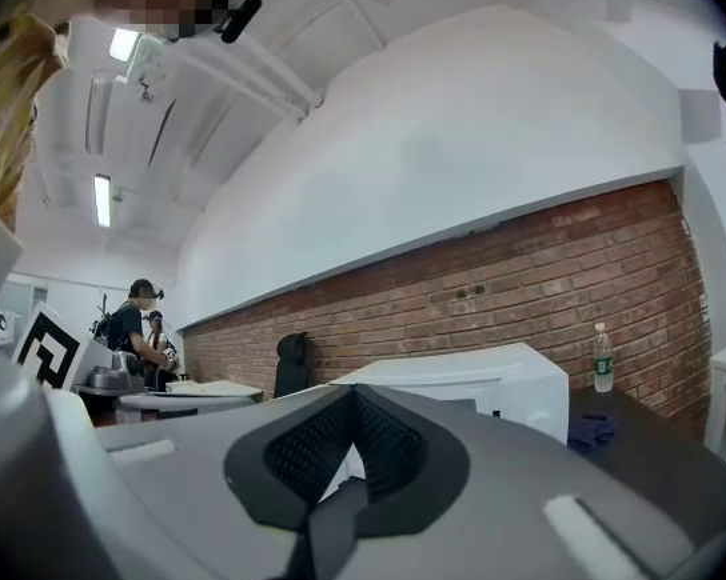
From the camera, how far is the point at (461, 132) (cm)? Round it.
66 centimeters
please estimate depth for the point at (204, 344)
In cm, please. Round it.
219 centimeters
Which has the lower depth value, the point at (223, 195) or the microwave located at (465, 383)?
the microwave located at (465, 383)
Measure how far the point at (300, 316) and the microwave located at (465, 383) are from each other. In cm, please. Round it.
107 centimeters
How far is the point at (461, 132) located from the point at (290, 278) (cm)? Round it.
110 centimeters
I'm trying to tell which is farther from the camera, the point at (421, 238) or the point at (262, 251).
the point at (262, 251)
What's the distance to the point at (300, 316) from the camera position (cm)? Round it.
121 centimeters
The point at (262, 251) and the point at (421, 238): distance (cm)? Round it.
109 centimeters
